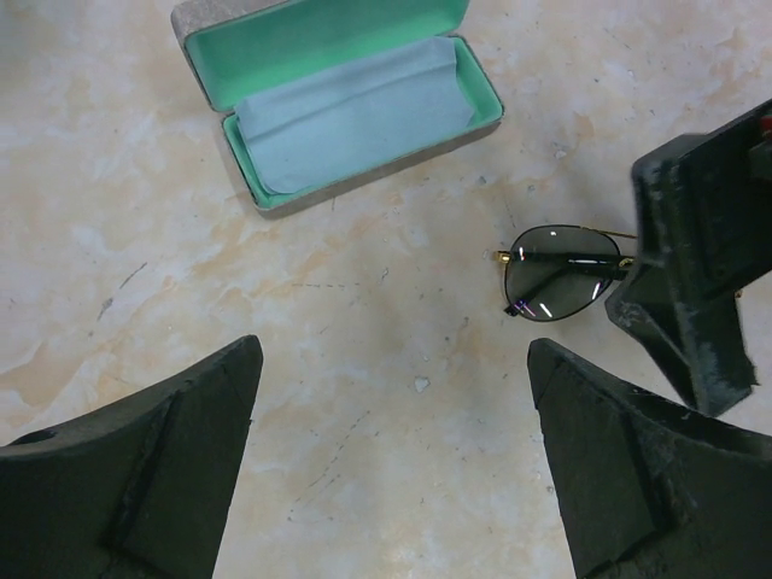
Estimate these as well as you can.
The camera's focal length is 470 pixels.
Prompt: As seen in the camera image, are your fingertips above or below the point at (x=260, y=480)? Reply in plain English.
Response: The fingertips appear above the point at (x=260, y=480) in the camera image.

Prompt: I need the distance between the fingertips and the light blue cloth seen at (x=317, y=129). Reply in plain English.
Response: About 18.0cm.

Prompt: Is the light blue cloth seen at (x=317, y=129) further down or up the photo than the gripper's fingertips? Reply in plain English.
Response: The light blue cloth seen at (x=317, y=129) is further up in the photo.

